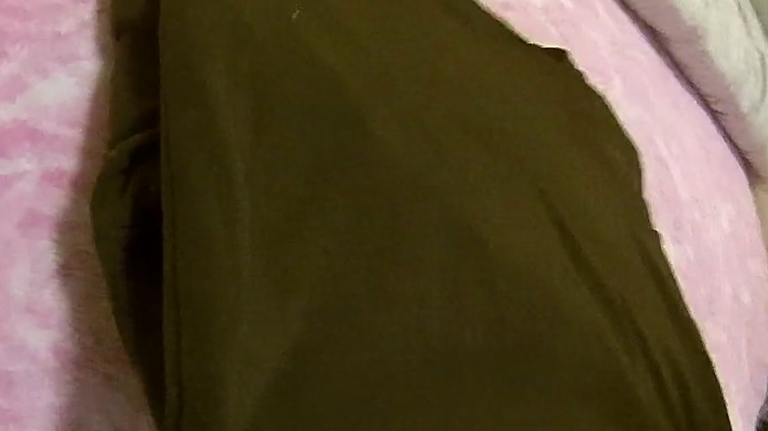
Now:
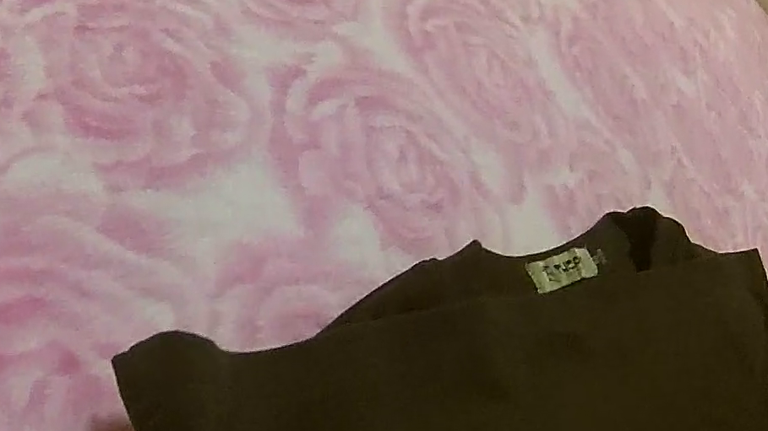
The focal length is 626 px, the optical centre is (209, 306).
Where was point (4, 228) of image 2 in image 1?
[85, 104]
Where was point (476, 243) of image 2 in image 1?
moved
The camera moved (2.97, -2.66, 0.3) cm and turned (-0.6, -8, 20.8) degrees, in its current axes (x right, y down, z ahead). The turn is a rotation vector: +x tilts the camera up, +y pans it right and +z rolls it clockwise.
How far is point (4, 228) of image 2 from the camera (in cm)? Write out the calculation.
Same point in image 1: (85, 104)
Lens distortion: too large to triangulate
Estimated depth: about 18.1 cm
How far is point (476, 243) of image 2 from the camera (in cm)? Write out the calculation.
Same point in image 1: it moved, so can't triangulate
Estimated depth: about 23.4 cm
